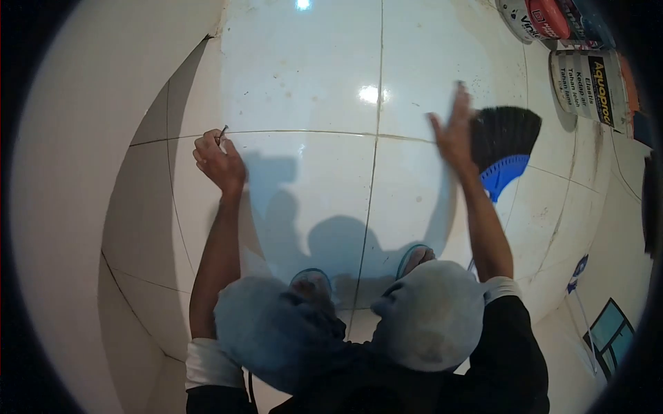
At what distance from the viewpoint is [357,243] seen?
20.14 inches

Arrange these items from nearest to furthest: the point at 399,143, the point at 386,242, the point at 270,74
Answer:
1. the point at 270,74
2. the point at 399,143
3. the point at 386,242

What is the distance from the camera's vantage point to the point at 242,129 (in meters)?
0.396

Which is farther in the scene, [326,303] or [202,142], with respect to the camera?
[326,303]

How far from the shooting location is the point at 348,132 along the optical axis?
416mm

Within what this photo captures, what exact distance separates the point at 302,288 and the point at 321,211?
0.209m

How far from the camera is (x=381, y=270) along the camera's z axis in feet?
1.804

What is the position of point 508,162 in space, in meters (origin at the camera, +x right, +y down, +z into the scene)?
(0.484, -0.120, 0.436)

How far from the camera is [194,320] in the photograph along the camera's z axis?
8.93 inches

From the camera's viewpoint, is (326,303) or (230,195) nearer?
(230,195)

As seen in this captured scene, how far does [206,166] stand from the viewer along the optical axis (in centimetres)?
37.4

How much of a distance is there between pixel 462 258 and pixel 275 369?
56.5 cm

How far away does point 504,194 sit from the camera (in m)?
0.484

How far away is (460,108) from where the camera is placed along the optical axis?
383 mm

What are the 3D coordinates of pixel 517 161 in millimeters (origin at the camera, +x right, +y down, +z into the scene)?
(532, -129, 439)

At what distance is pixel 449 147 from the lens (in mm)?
408

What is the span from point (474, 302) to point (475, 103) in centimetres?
46.0

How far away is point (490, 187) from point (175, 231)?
2.880ft

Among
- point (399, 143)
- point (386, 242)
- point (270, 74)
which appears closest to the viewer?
point (270, 74)

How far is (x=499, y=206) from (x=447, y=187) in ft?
0.720

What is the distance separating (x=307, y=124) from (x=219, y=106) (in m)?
0.205

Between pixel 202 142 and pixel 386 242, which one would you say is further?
pixel 386 242

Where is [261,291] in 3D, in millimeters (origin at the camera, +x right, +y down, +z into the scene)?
(-74, 87, 192)
